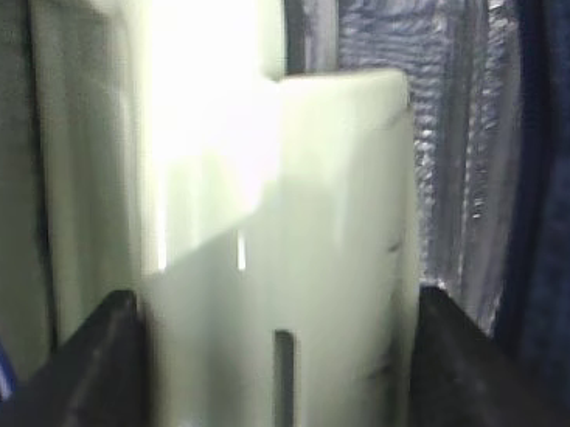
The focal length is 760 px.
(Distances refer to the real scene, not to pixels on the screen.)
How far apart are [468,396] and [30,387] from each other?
4.9 cm

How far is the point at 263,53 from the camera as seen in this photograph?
3.58 inches

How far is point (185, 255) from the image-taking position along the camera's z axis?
0.322ft

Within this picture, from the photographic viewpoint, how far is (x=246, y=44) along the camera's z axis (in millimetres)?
91

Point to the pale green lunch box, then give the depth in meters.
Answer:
[184,143], 0.095 meters

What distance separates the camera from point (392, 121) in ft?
0.312

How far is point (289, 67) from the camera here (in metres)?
0.094

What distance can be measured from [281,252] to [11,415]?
0.115ft

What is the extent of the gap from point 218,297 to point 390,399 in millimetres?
29

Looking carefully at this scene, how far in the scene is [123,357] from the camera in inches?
3.90

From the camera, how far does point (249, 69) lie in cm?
9.1

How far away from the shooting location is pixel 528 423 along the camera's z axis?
0.081 meters

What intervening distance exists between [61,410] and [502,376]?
0.050m

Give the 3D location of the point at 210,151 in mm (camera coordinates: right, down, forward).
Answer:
(-9, -8, 94)

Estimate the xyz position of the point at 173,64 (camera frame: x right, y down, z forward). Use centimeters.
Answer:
(-1.4, -1.9, 9.4)
